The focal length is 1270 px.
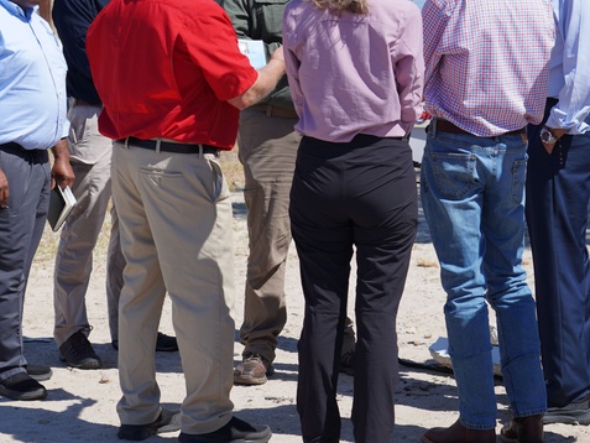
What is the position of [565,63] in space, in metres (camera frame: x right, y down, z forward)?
(1.02, -0.59, 4.69)

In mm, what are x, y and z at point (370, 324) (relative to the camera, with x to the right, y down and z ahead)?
(253, 345, 4270)

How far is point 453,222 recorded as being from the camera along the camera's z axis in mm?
4360

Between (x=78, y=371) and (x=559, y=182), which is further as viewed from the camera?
(x=78, y=371)

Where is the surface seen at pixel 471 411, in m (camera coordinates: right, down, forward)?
(0.63, 0.68, 4.55)

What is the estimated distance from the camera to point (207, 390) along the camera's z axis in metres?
4.70

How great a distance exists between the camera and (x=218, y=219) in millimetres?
4602

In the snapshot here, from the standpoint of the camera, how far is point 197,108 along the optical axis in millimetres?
4451

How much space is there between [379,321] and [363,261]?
21 centimetres

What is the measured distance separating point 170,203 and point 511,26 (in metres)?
1.34

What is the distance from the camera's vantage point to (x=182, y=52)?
14.3 ft

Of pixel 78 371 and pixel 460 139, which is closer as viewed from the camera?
pixel 460 139

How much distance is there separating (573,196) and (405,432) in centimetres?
113

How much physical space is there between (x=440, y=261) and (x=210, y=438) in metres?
1.09

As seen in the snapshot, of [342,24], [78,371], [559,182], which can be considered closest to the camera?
[342,24]

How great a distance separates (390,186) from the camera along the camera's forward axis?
13.7 ft

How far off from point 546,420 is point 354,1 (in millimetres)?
1921

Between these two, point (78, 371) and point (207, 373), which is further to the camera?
point (78, 371)

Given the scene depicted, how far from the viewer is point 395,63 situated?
415cm

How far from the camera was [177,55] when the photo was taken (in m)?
4.37

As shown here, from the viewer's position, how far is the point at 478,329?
447 cm

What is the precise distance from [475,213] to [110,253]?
2.13 metres

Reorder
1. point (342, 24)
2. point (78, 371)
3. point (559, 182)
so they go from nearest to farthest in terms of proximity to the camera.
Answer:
point (342, 24)
point (559, 182)
point (78, 371)
